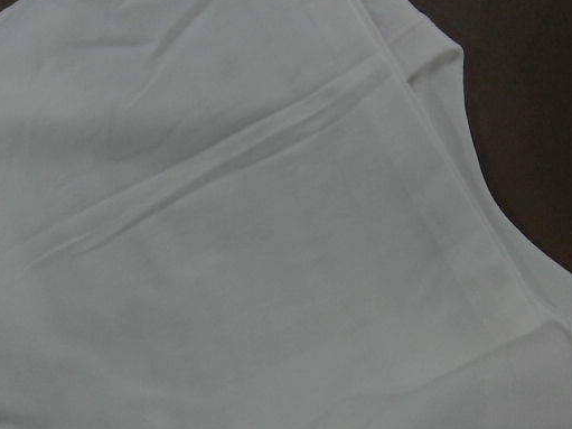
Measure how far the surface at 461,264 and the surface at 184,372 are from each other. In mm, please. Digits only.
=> 159
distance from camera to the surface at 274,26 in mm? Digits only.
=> 278
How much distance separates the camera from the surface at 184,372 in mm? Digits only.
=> 288
